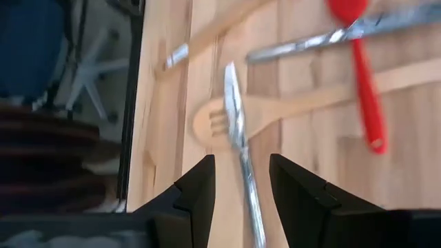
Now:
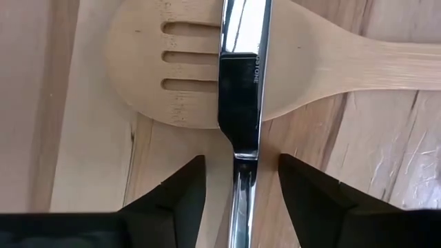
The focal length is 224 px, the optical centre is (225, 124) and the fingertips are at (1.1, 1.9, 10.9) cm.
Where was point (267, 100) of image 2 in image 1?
[247, 131]
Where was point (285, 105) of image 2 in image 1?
[253, 130]
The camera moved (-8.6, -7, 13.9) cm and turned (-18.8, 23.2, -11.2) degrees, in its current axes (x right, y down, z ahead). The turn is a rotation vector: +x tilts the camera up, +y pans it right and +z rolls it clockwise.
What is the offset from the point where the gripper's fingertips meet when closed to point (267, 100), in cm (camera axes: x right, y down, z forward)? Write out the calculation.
Same point in image 1: (247, 131)
Lens distortion: small
Corrected for the turn = (247, 131) rotated by (18.8, -23.2, 11.2) degrees = (158, 48)
Parallax in x = 158 - 267 = -109 px
Pixels from centre = 158 - 225 = -67 px
Depth = (focal length · move right - pixels from centre · move ahead) / parallax = (224 · (-8.6) - (-67) · 13.9) / (-109) = (-1926.4 - (-931.3)) / (-109) = -995.1 / (-109) = 9.1 cm
Right of the camera = (x - centre x) · depth / focal length = (267 - 225) · 9.1 / 224 = 1.7 cm
Down from the camera = (y - centre y) · depth / focal length = (100 - 124) · 9.1 / 224 = -1.0 cm
From the fingertips = (right, down, depth) - fingertips = (1.7, -1.0, 9.1) - (1.1, 1.9, 10.9) = (0.6, -2.9, -1.8) cm
Between the fingers? no
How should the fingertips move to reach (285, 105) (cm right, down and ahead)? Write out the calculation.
Same point in image 1: (253, 130)
Lens distortion: small
Corrected for the turn = (253, 130) rotated by (18.8, -23.2, 11.2) degrees = (165, 49)
Parallax in x = 165 - 285 = -120 px
Pixels from centre = 165 - 225 = -60 px
Depth = (focal length · move right - pixels from centre · move ahead) / parallax = (224 · (-8.6) - (-60) · 13.9) / (-120) = (-1926.4 - (-834)) / (-120) = -1092.4 / (-120) = 9.1 cm
Right of the camera = (x - centre x) · depth / focal length = (285 - 225) · 9.1 / 224 = 2.4 cm
Down from the camera = (y - centre y) · depth / focal length = (105 - 124) · 9.1 / 224 = -0.8 cm
From the fingertips = (right, down, depth) - fingertips = (2.4, -0.8, 9.1) - (1.1, 1.9, 10.9) = (1.3, -2.7, -1.8) cm
Between the fingers? no
